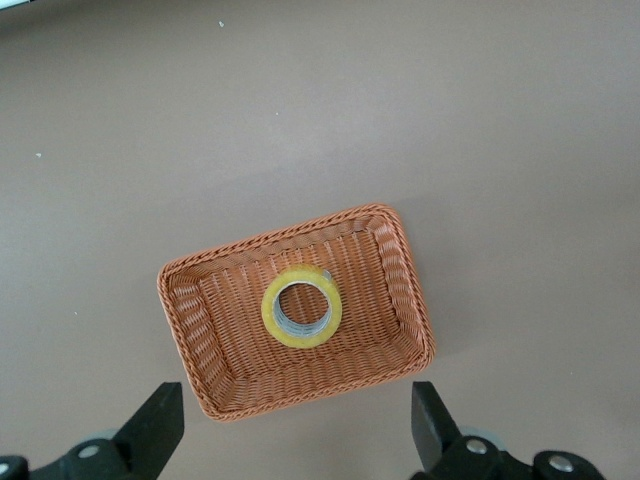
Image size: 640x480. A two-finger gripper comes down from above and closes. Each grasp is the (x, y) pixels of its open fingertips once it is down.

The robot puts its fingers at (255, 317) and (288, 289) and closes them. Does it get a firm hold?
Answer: No

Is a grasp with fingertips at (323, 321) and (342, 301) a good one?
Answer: No

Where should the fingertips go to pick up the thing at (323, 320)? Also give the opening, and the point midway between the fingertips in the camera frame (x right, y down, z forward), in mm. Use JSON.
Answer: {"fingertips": [[319, 307], [347, 314]], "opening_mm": 42, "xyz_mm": [15, 97, 564]}

